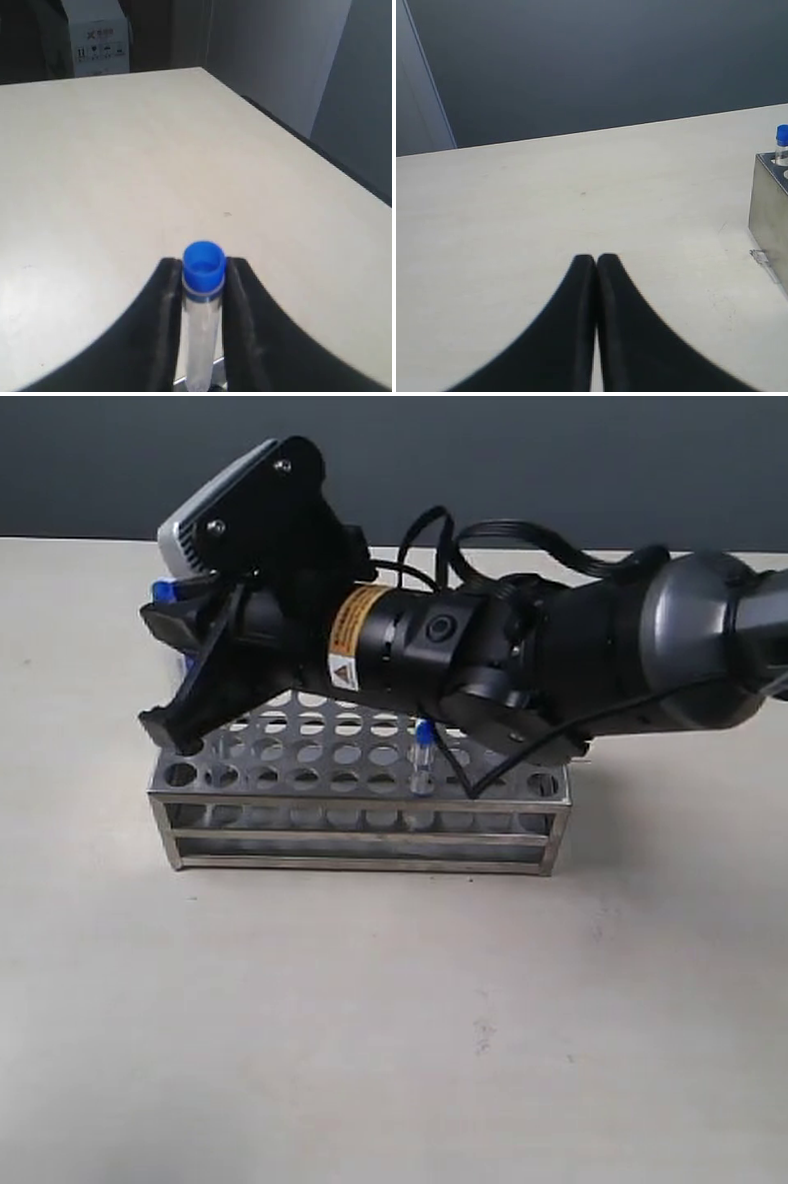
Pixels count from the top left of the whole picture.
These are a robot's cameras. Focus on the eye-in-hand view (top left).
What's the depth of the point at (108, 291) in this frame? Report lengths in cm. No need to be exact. around 35cm
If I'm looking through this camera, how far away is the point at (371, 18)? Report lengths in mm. around 783mm
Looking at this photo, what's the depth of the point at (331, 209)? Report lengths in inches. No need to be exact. around 18in
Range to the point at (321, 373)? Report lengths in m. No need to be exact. around 0.06m
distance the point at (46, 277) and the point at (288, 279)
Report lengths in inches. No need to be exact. around 9in
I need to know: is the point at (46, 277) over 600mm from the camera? nope
